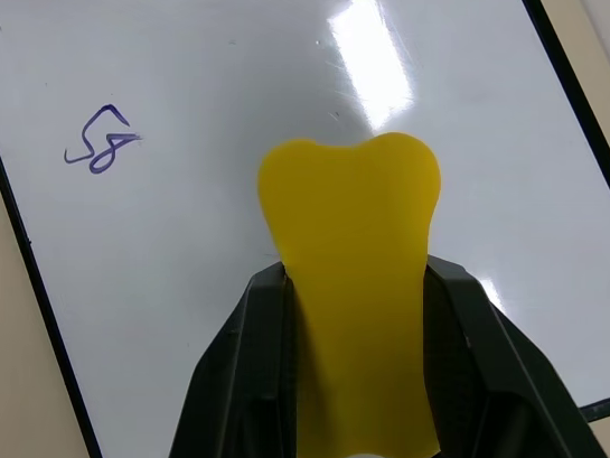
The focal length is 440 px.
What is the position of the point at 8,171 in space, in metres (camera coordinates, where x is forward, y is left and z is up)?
(0.162, 0.109, 0.021)

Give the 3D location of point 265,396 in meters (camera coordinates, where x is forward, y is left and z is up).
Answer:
(0.061, 0.005, -0.023)

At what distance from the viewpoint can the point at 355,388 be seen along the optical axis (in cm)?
8.3

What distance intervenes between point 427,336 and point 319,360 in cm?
2.1

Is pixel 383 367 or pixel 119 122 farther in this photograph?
pixel 119 122

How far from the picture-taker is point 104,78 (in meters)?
0.16

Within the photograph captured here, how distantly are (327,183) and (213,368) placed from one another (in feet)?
0.13

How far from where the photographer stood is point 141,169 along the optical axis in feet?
0.53

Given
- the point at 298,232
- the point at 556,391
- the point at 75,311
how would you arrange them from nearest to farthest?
the point at 556,391
the point at 298,232
the point at 75,311

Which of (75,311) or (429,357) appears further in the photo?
(75,311)

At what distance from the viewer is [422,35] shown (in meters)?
0.16

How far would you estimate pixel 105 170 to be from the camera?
0.16m

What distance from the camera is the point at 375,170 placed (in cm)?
8.7

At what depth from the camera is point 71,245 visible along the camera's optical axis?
6.29 inches

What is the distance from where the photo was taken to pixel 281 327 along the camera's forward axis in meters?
0.07

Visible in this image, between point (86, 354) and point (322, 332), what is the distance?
0.367ft

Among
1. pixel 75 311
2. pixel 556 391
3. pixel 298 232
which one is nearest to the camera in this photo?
pixel 556 391

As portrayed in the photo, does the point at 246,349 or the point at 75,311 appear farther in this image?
the point at 75,311

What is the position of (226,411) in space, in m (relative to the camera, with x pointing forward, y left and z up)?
(0.060, 0.011, -0.025)

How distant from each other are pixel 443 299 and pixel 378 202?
0.02 m

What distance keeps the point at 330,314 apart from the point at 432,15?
125mm

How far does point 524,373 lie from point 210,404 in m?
0.04

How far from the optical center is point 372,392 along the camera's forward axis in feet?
0.27
